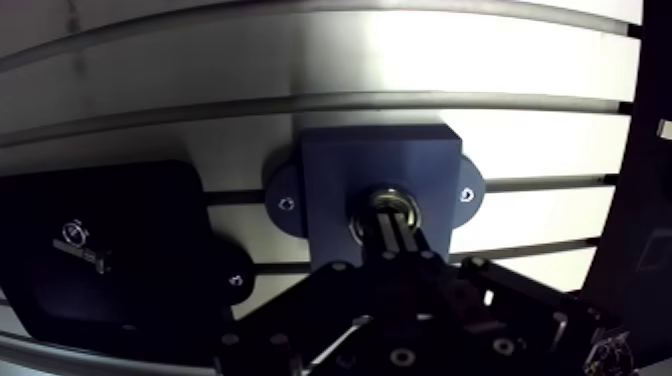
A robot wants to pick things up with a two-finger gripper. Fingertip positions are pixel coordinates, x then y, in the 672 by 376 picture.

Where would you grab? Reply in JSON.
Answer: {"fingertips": [[76, 195], [83, 273]]}

